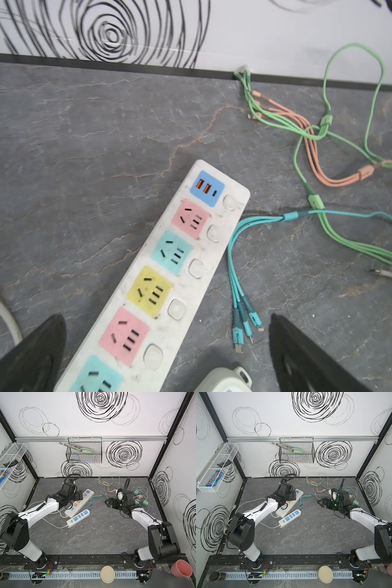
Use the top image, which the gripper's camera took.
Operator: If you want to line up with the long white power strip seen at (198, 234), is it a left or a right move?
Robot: right
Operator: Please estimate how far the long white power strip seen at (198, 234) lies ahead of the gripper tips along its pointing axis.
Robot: 14.2 centimeters
